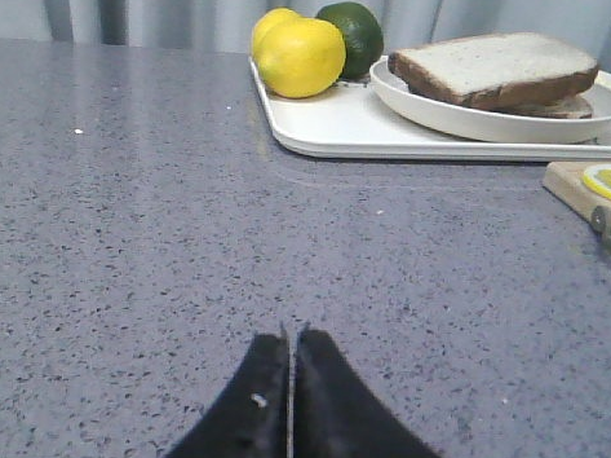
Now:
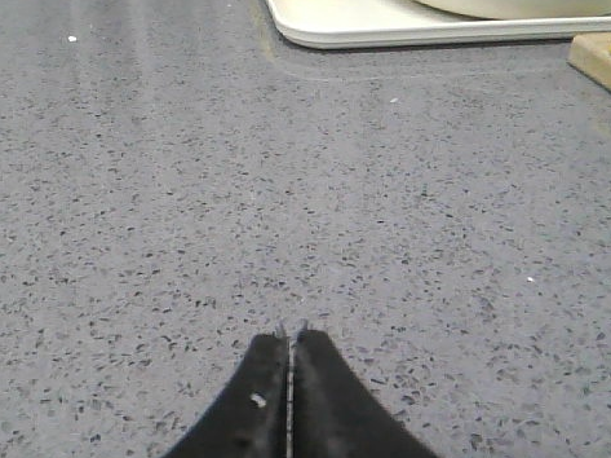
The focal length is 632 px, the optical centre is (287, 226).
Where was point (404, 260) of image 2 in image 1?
[386, 374]
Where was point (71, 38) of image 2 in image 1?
[78, 130]
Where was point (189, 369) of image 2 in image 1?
out of view
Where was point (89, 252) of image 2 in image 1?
[83, 350]
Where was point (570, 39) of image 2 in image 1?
[545, 163]
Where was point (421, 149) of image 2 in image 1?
[404, 262]
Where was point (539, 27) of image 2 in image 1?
[516, 151]
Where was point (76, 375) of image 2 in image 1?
out of view
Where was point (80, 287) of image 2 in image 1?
[72, 386]
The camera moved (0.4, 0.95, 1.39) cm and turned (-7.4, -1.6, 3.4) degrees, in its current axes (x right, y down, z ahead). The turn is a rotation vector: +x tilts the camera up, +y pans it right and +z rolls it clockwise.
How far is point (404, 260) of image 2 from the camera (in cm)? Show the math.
In image 1: (386, 374)
Lens distortion: small
Corrected for the turn = (386, 374) rotated by (7.4, 1.6, -3.4) degrees = (408, 284)
Disparity in y = 284 - 260 = 24 px
Pixels from centre = 284 - 226 = 58 px
Depth = (focal length × move down - pixels from centre × move ahead) / disparity = (632 × 0.95 - 58 × 1.39) / 24 = (600.4 - 80.62) / 24 = 519.78 / 24 = 21.7 cm
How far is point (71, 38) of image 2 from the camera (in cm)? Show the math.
In image 1: (78, 130)
Lens distortion: small
Corrected for the turn = (78, 130) rotated by (7.4, 1.6, -3.4) degrees = (84, 58)
Disparity in y = 58 - 38 = 20 px
Pixels from centre = 58 - 226 = -168 px
Depth = (focal length × move down - pixels from centre × move ahead) / disparity = (632 × 0.95 - (-168) × 1.39) / 20 = (600.4 - (-233.52)) / 20 = 833.92 / 20 = 41.7 cm
